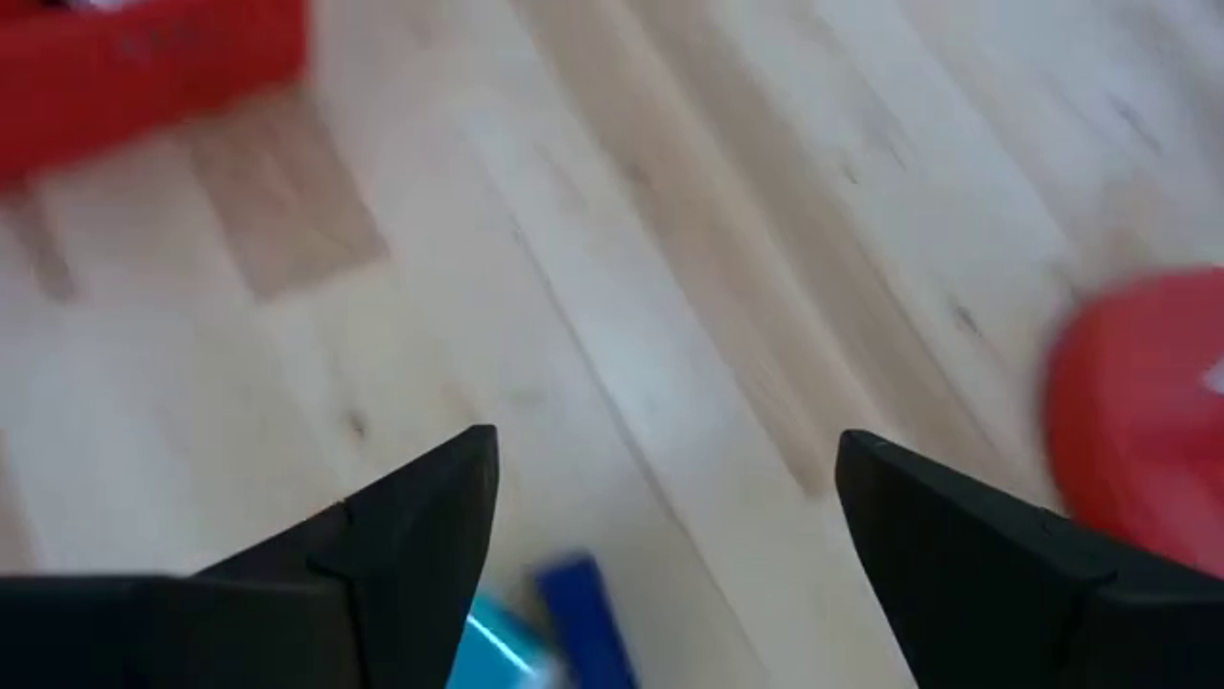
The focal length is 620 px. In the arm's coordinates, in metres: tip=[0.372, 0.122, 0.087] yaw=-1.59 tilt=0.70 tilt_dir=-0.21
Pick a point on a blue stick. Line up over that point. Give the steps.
Blue stick: at (582, 617)
Where the gripper would land: (598, 501)
Offset right in the picture ~ -0.007 m
Offset up in the picture ~ -0.033 m
Picture right, in the arm's axes = (cos(yaw), sin(yaw)) = (cos(-1.59), sin(-1.59)) = (-0.019, -1.000)
Picture up, in the arm's axes = (-sin(yaw), cos(yaw)) = (1.000, -0.019)
Move = offset right * picture right + offset up * picture up = -0.007 * (-0.019, -1.000) + (-0.033) * (1.000, -0.019) = (-0.033, 0.008) m
New position = tip + move = (0.372, 0.122) + (-0.033, 0.008) = (0.339, 0.130) m
Distance to move = sqrt((-0.033)**2 + 0.008**2) = 0.034 m
Lined up already (within 0.02 m)? 0.034 >= 0.02, so no
